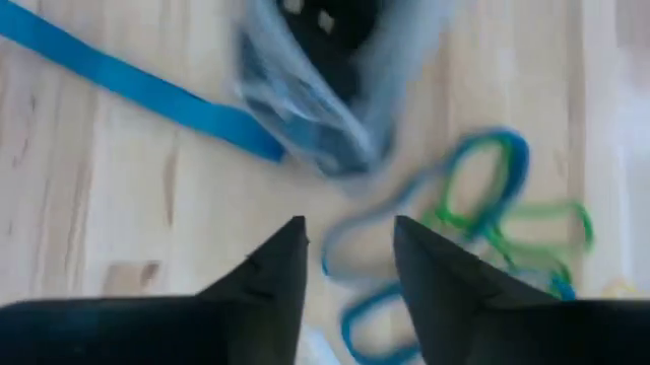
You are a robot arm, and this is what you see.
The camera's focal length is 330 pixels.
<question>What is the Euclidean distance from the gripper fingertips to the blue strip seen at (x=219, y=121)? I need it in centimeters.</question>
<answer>12.1</answer>
